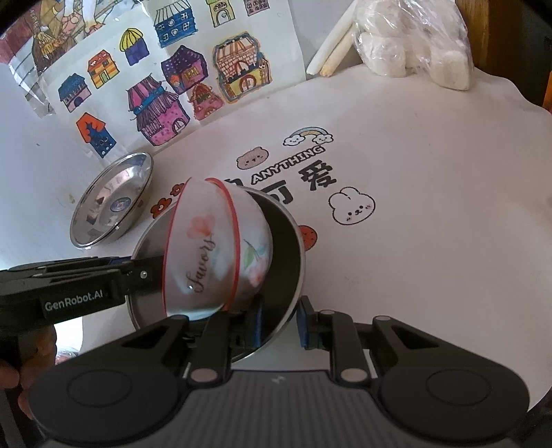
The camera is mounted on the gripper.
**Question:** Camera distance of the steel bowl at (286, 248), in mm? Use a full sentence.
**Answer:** Measured from the camera, the steel bowl at (286, 248) is 137 mm away.

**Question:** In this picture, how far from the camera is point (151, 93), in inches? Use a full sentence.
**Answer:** Point (151, 93) sits 11.6 in from the camera.

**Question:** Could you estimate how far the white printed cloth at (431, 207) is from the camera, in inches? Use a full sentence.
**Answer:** The white printed cloth at (431, 207) has a depth from the camera of 7.8 in.

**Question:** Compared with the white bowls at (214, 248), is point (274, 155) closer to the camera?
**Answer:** No.

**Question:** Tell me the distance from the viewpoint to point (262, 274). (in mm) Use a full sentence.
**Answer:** The camera is separated from point (262, 274) by 120 mm.

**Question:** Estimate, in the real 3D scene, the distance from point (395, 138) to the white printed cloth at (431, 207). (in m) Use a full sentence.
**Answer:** Measured in 3D, the distance from point (395, 138) to the white printed cloth at (431, 207) is 0.102 m.

